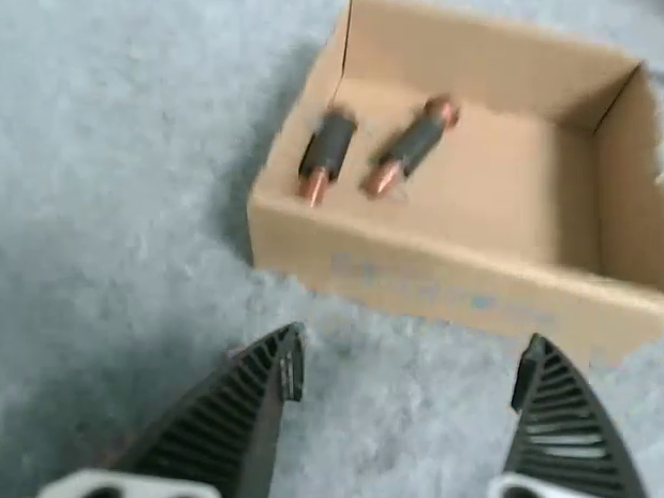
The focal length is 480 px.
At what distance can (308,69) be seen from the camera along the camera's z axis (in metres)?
0.290

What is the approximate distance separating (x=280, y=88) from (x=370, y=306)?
0.480 feet

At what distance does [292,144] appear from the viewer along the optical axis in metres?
0.204

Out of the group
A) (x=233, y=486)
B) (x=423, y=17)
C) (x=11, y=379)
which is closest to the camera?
(x=233, y=486)

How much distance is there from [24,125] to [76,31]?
8.2 cm

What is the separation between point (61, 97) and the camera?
260mm

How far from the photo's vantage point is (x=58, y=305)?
19.4 cm

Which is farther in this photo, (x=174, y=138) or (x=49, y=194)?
(x=174, y=138)

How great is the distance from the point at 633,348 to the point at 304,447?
12.5cm

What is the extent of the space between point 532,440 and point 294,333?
0.055 metres

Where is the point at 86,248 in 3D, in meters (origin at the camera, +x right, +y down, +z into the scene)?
(-0.104, 0.000, 0.209)

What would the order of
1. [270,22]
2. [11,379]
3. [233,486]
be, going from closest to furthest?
[233,486], [11,379], [270,22]

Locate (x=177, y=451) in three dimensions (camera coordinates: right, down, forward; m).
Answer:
(-0.026, 0.034, 0.082)

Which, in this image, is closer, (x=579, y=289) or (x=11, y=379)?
(x=579, y=289)

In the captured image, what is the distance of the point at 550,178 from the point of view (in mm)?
252

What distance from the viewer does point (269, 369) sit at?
4.16 inches

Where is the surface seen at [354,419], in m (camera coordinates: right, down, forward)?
(0.008, 0.062, 0.176)

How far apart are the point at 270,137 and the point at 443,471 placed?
0.579 ft

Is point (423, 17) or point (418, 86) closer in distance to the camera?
point (423, 17)

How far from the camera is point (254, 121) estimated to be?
10.27 inches

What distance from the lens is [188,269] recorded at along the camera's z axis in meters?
0.207

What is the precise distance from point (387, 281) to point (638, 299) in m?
0.083

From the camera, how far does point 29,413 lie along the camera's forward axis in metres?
0.170
